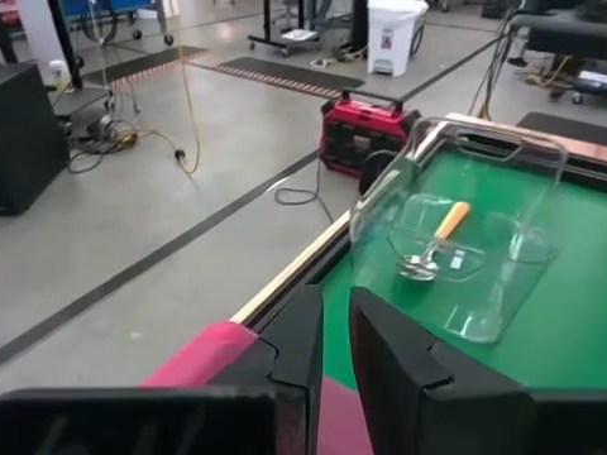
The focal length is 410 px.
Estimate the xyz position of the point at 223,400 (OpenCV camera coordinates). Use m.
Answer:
(-0.007, 0.015, 0.034)

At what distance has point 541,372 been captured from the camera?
0.341 metres

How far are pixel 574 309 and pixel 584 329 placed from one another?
0.025m

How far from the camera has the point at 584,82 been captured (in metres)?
3.259

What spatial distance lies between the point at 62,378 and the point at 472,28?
5.588 m

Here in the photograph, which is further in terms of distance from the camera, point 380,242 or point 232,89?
point 232,89

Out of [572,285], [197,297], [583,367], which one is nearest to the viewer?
[583,367]

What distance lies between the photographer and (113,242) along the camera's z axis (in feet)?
5.879

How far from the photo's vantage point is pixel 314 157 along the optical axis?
2463 millimetres

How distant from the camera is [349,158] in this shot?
2.212 m

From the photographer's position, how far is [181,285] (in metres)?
1.588

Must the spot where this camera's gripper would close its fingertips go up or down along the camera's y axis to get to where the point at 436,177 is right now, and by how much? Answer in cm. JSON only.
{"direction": "up", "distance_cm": 9.3}

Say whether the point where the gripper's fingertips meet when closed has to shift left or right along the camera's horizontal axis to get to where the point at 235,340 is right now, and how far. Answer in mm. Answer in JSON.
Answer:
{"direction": "left", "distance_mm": 57}

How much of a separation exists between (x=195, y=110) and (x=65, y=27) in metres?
1.013

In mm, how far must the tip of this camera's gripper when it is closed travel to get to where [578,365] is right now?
340

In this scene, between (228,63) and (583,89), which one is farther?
(228,63)

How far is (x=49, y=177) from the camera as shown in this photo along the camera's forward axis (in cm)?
216.1

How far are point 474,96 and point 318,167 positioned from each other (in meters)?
1.734

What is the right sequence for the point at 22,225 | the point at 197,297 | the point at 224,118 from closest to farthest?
the point at 197,297 → the point at 22,225 → the point at 224,118

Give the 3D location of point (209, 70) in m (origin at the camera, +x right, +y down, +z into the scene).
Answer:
(-0.872, -1.452, 3.773)

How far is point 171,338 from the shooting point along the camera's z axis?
1.383 meters

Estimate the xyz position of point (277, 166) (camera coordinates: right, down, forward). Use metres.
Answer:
(-0.152, -0.353, 2.372)

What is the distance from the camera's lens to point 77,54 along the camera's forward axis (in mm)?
3243

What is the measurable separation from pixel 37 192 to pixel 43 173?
4.54 inches

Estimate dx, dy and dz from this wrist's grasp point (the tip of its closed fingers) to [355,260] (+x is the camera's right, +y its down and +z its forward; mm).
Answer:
(43, 13, 296)

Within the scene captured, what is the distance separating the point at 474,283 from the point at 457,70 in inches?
155.22

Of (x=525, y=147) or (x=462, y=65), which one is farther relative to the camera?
(x=462, y=65)
